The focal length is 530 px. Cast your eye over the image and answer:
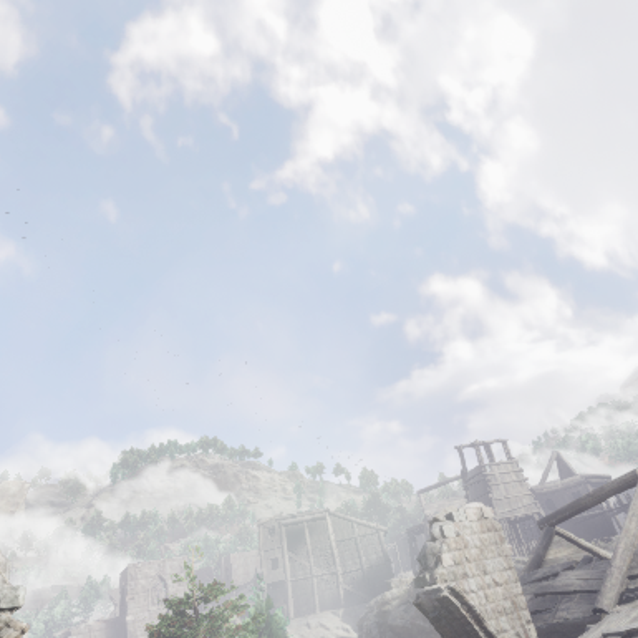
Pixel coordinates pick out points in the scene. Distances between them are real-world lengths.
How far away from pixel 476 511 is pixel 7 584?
417 inches

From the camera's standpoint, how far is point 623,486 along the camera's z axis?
1656 cm

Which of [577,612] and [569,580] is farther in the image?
[569,580]

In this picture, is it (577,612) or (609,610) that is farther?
(577,612)

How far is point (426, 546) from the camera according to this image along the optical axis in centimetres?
1276

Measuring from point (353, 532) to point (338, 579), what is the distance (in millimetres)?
5111

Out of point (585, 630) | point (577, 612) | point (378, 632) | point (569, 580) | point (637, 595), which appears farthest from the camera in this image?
point (378, 632)

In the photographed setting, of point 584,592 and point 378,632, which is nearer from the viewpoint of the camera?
point 584,592

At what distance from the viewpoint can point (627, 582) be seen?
44.2 ft

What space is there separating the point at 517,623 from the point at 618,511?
136 ft

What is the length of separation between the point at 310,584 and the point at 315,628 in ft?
23.9

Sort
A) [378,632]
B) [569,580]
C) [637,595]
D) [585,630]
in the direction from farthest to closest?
[378,632] → [637,595] → [569,580] → [585,630]

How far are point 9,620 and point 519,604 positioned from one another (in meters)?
11.3

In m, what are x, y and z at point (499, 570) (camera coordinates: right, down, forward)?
(4.58, 6.28, 13.40)

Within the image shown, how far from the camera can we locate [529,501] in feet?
128

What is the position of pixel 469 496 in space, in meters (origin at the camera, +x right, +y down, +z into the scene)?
(11.90, 13.73, 41.38)

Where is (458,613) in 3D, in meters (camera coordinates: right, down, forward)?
(3.08, 6.38, 11.74)

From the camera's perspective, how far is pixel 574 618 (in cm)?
1335

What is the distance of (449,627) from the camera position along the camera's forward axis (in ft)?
38.7

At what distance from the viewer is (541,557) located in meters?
18.4

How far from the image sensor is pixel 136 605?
56.3m

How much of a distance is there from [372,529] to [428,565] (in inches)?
1805

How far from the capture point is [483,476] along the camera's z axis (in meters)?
39.5
